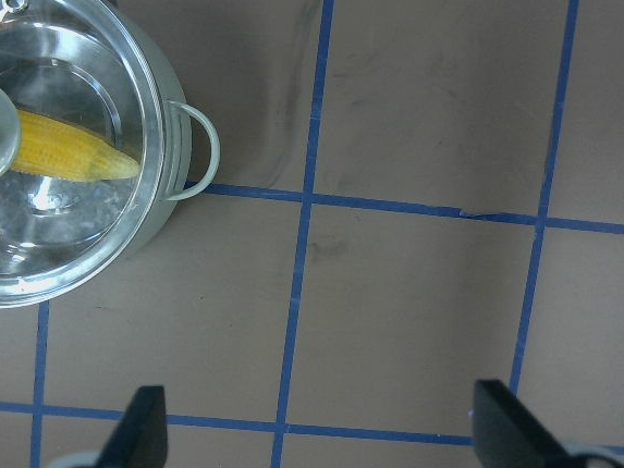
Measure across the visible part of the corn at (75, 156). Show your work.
Real size ≈ 4.3 cm
Edge pixels: (71, 180), (81, 127)
Apparent size = √((81 − 71)² + (180 − 127)²) = 54 px
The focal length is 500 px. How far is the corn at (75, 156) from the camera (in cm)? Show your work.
Distance from the camera = focal length × real size ÷ apparent size = 500 × 4.3 ÷ 54 = 39.8 cm
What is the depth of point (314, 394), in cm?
50.8
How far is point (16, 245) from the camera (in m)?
0.402
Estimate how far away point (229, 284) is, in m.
0.493
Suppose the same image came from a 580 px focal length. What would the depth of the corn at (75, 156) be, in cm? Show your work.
Distance from the camera = focal length × real size ÷ apparent size = 580 × 4.3 ÷ 54 = 46.2 cm
